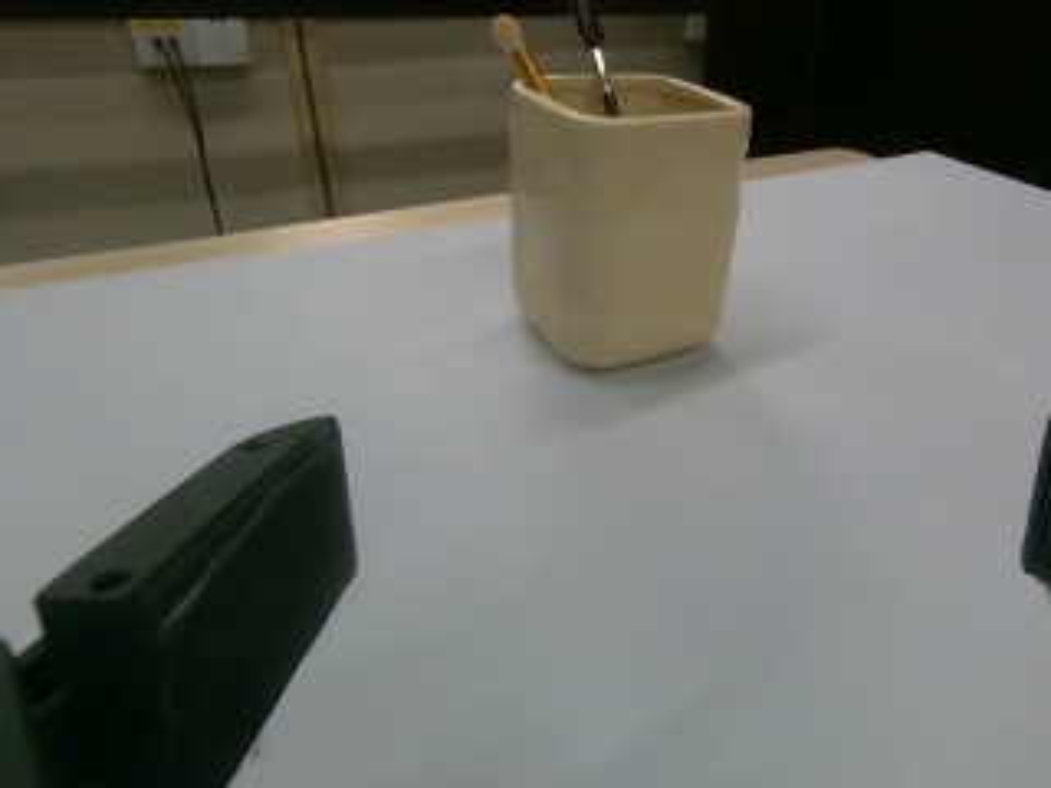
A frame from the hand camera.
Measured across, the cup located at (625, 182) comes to 96 mm.
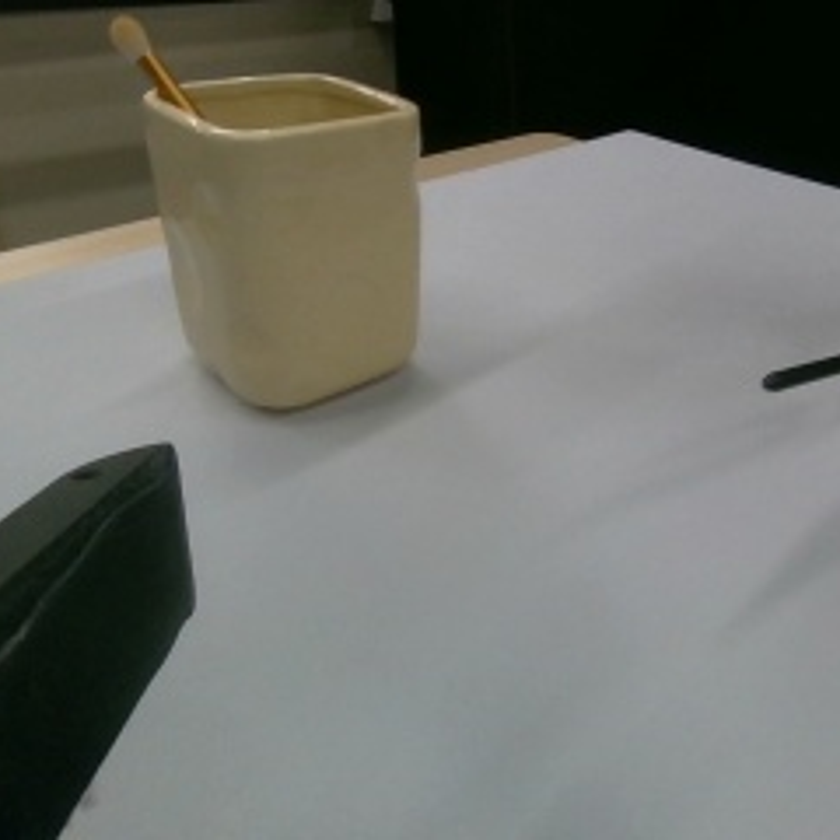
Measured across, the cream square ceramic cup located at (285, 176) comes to 97 mm.
